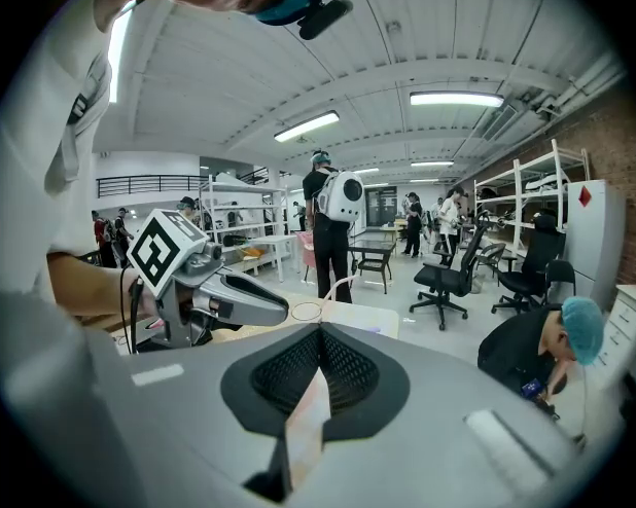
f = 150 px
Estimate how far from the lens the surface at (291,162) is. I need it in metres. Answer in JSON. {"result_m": 4.47}
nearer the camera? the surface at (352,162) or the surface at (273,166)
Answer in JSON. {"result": "surface at (273,166)"}
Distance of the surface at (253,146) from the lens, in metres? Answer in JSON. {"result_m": 3.24}
